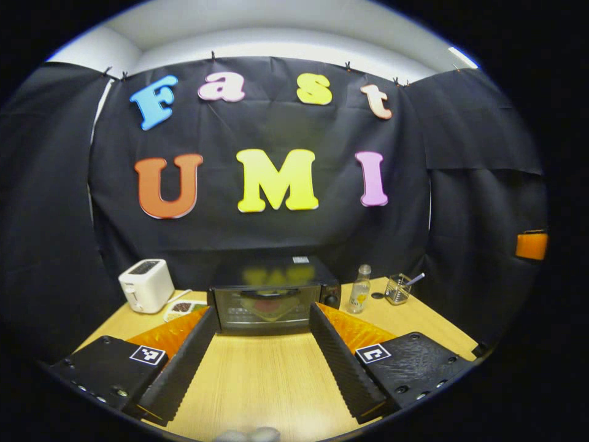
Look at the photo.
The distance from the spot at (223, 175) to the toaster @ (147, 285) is 54.4 cm.
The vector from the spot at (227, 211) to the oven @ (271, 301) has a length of 46.0 cm.
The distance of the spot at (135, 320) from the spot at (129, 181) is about 62.0 cm.
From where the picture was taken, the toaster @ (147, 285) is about 43.2 cm away.
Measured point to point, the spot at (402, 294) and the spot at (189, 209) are 87.9 cm apart.
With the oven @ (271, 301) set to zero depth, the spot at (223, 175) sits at 29.7 cm.
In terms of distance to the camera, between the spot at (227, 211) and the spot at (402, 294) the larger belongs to the spot at (227, 211).
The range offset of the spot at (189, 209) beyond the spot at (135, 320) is 31.1 cm.
